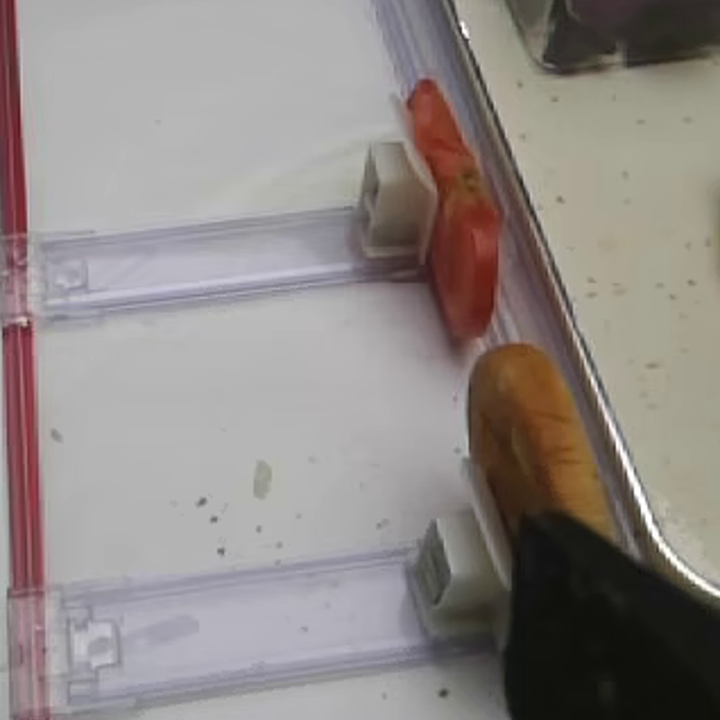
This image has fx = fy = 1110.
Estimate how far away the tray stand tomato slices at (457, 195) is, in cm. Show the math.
True size ≈ 8.6 cm
Endpoints: (443, 91), (477, 338)
Apparent size = sqrt((477 - 443)^2 + (338 - 91)^2) = 249 px
Depth = focal length * true size / apparent size = 1110 * 8.6 / 249 = 38.3 cm
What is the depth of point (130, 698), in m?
0.32
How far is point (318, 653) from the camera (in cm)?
32.9
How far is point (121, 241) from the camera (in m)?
0.42
